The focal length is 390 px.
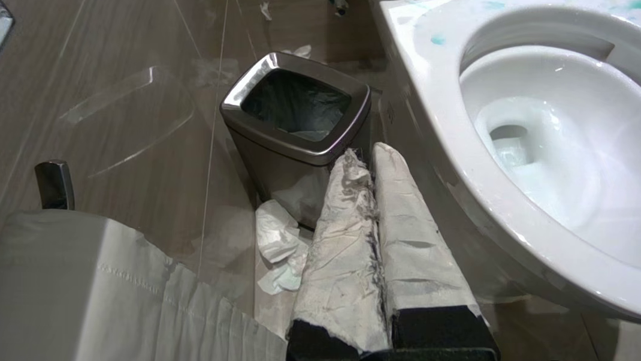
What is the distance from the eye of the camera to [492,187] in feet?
1.29

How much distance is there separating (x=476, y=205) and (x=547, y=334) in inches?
16.20

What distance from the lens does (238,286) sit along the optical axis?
2.277 feet

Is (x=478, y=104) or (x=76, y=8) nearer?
(x=76, y=8)

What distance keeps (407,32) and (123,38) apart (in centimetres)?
34.8

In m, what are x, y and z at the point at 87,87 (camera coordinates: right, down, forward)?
(-0.198, -0.079, 0.335)

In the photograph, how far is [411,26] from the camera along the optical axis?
0.53 metres

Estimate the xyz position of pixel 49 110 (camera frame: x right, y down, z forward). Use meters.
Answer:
(-0.198, -0.052, 0.289)

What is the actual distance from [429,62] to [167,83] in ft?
1.10

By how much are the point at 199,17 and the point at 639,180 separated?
69.9cm

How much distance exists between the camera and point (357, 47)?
1.08 meters

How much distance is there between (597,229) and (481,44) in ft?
0.96

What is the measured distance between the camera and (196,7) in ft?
2.12

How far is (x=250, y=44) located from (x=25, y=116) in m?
0.85

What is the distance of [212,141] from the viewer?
2.140 feet

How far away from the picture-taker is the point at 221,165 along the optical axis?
687 millimetres

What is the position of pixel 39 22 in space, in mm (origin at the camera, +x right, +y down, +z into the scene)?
(-204, -115, 288)

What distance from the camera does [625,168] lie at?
52.1 centimetres

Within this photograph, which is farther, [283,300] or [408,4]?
[283,300]

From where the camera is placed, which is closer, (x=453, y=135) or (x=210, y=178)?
(x=453, y=135)

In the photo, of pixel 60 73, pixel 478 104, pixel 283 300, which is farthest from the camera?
pixel 283 300

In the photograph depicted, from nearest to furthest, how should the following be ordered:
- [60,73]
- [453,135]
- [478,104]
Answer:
[60,73] < [453,135] < [478,104]

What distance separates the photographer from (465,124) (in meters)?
0.44
